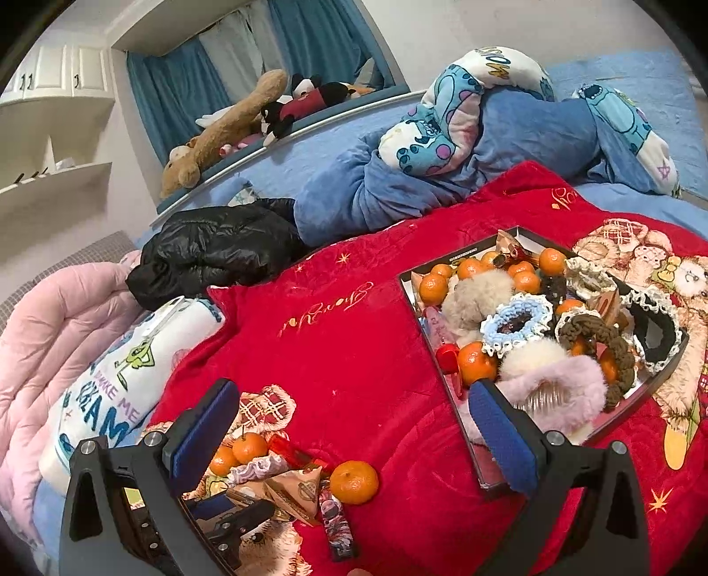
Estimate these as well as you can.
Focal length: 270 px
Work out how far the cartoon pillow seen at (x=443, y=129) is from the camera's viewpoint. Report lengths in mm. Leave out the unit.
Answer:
584
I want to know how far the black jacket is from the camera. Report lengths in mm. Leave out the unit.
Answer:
707
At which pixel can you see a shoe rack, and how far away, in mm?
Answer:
no shoe rack in this image
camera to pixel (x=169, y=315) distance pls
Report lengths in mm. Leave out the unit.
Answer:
577
